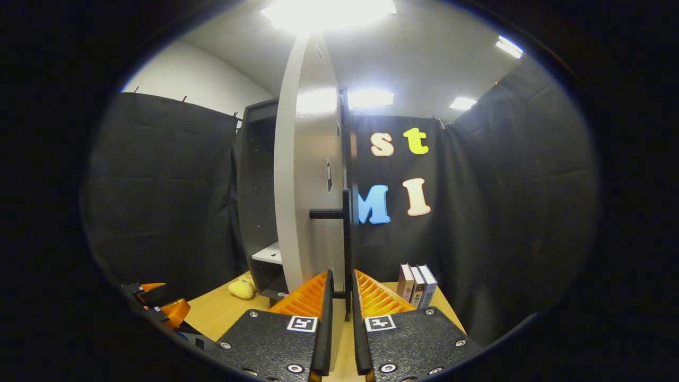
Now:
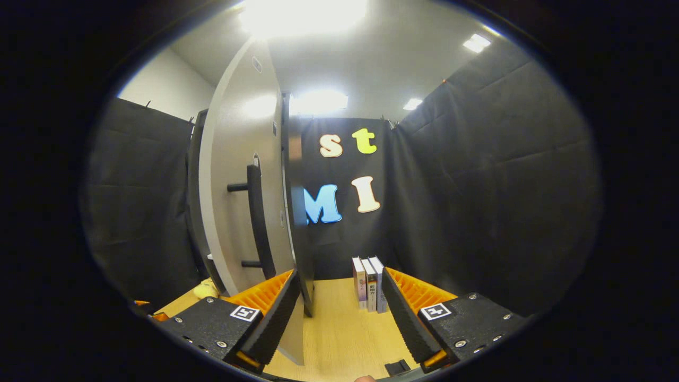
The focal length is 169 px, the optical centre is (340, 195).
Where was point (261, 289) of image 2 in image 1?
on the gripper
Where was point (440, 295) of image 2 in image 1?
on the gripper
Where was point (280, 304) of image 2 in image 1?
on the gripper
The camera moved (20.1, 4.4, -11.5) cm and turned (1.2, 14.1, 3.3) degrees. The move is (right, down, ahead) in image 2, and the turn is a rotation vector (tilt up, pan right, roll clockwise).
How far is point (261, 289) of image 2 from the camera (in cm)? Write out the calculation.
In image 1: it moves with the camera, so can't triangulate
Depth ~ 9.7 cm
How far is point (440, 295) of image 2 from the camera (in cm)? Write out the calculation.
In image 1: it moves with the camera, so can't triangulate
Depth ~ 7.9 cm
